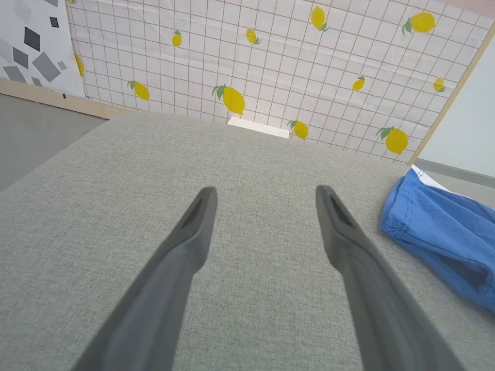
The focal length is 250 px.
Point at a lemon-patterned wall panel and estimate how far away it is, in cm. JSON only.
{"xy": [261, 62], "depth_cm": 80.8}
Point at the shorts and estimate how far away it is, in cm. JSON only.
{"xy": [483, 257], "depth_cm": 21.7}
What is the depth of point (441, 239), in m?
0.236
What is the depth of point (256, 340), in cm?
16.7
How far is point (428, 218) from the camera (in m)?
0.275
